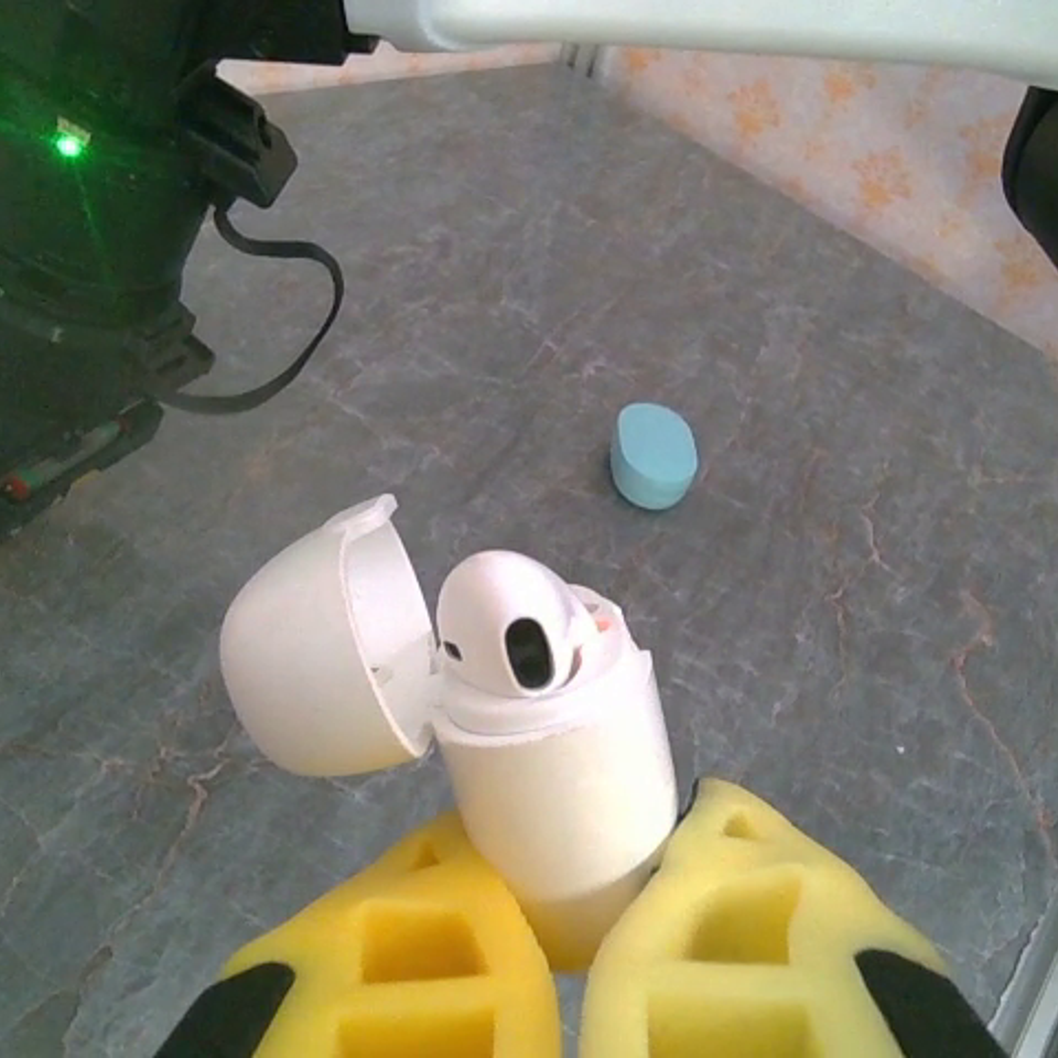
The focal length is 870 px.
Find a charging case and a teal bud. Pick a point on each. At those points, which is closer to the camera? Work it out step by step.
Charging case: at (560, 770), depth ≈ 7.0 cm
Teal bud: at (653, 455), depth ≈ 42.7 cm
Depths: 7.0 < 42.7
Closer: charging case
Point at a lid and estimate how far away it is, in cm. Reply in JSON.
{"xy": [320, 642], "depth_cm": 6.9}
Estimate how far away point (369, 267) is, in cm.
52.5
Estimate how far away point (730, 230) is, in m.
0.679
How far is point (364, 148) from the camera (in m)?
0.629
